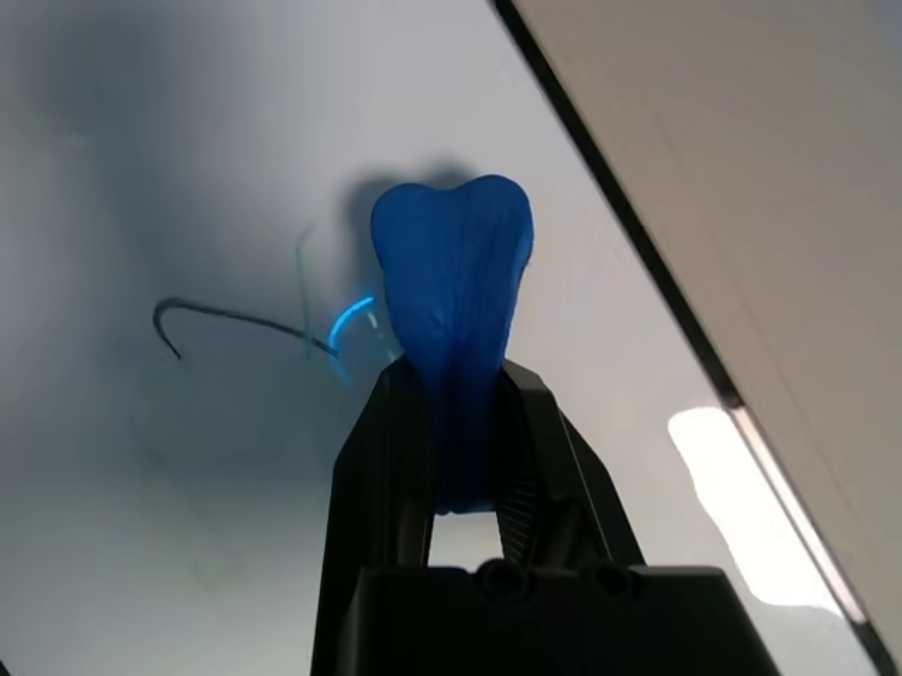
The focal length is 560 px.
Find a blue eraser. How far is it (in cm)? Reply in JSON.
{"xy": [453, 247], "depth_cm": 12.2}
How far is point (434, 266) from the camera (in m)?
0.120
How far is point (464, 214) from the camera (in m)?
0.125
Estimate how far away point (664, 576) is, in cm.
6.6
